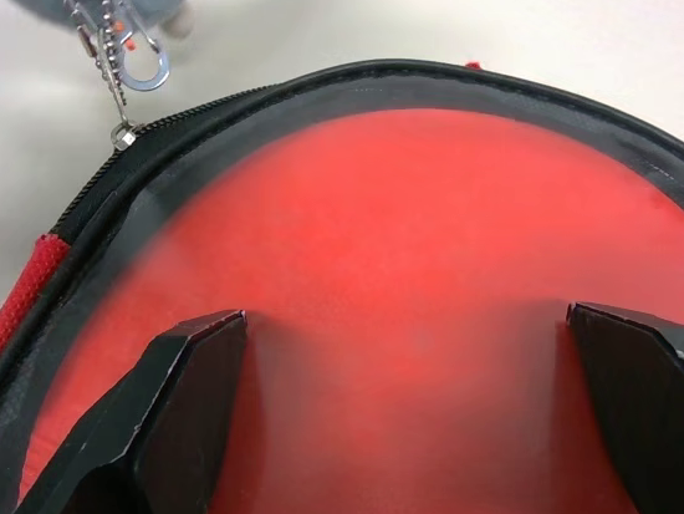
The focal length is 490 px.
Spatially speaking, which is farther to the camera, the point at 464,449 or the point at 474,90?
the point at 474,90

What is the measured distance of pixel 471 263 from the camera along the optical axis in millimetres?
110

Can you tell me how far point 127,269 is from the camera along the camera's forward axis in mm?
106

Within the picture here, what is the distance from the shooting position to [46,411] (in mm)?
90

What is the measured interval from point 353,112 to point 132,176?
5.8cm

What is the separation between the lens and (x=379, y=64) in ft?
0.450

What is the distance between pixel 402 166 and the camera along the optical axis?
12.3 cm

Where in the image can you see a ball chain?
(118, 65)

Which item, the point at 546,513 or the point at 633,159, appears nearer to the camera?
the point at 546,513

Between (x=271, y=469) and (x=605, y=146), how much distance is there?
0.112m

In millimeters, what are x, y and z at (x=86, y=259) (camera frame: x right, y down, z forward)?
(-55, 1, 106)

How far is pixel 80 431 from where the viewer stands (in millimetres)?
61

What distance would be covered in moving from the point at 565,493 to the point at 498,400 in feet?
0.064

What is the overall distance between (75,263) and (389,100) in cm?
8.7

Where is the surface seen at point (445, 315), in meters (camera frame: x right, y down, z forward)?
(0.022, 0.012, 0.104)

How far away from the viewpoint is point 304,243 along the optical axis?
11.2cm

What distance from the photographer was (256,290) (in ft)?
0.351

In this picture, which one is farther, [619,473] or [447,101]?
[447,101]
